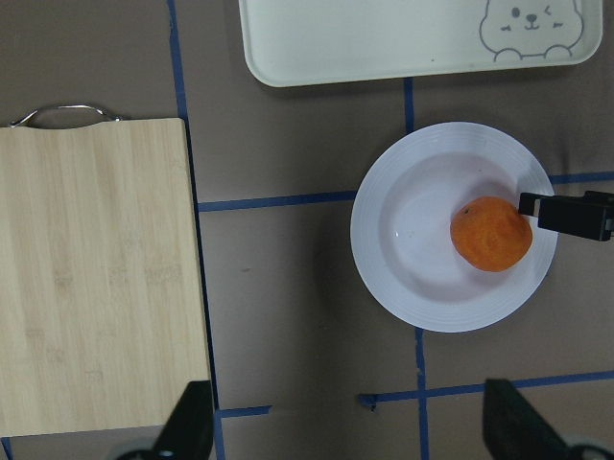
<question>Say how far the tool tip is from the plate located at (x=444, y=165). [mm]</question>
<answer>About 358 mm from the plate located at (x=444, y=165).</answer>
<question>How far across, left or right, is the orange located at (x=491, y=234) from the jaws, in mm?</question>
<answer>My estimate is 161 mm to the right.</answer>
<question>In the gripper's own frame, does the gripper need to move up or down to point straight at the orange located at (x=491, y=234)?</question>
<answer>Go up.</answer>
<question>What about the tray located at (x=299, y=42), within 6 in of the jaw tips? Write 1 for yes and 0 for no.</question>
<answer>0</answer>
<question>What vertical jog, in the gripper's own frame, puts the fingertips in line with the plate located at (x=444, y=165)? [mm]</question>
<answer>It's 92 mm up.</answer>
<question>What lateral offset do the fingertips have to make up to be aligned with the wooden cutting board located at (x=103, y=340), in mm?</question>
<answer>I'd say 237 mm to the left.</answer>
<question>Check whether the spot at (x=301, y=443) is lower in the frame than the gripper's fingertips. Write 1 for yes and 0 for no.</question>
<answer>1.</answer>
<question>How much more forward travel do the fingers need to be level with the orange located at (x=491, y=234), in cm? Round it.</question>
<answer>28 cm along the approach axis.</answer>
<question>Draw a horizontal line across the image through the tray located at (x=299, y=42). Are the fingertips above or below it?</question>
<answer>The fingertips appear below the tray located at (x=299, y=42) in the image.</answer>
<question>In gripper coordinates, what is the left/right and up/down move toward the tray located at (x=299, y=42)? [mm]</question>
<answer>It's 25 mm to the left and 218 mm up in the gripper's frame.</answer>
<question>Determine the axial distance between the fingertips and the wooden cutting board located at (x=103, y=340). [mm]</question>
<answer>Close to 307 mm.</answer>
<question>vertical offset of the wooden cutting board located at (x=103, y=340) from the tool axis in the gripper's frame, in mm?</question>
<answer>Go 95 mm down.</answer>
